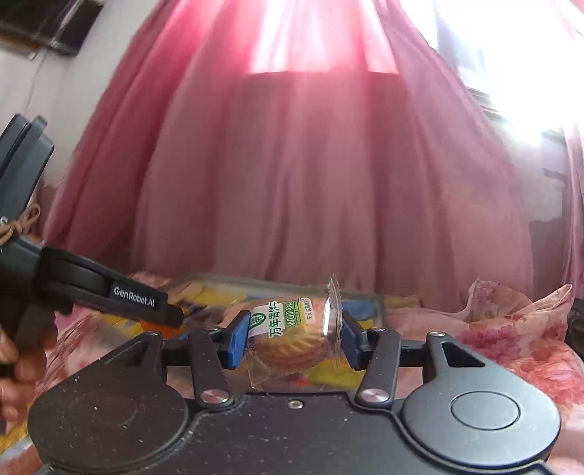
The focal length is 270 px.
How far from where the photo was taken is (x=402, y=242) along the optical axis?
541mm

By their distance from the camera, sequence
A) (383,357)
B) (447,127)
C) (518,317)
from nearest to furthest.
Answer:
(383,357), (518,317), (447,127)

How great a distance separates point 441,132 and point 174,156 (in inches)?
20.98

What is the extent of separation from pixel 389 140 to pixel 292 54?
12.21 inches

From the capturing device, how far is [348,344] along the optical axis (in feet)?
0.364

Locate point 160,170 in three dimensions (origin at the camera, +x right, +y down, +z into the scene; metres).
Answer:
(-0.301, -0.179, 0.533)

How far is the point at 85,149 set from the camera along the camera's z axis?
42.6 centimetres

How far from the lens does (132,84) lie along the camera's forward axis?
1.474 ft

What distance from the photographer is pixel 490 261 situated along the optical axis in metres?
0.346

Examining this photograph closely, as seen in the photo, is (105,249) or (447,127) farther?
(105,249)

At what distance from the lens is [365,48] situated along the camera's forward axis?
18.86 inches

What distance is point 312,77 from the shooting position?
0.496 m

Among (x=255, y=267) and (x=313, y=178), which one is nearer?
(x=313, y=178)

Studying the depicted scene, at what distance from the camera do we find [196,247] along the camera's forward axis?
2.057ft

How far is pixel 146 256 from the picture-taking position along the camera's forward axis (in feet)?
1.982

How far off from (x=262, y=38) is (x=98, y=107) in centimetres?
47.3

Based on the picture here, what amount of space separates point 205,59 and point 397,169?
1.655 feet

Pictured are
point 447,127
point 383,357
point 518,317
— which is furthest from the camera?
point 447,127

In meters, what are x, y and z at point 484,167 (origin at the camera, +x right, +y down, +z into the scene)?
(0.295, -0.130, 0.338)

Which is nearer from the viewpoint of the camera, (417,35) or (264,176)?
(417,35)

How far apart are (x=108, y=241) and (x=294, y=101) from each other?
0.581 metres

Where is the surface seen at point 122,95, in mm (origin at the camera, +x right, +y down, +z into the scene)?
(-392, -351, 446)

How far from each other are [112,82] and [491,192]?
2.482 feet
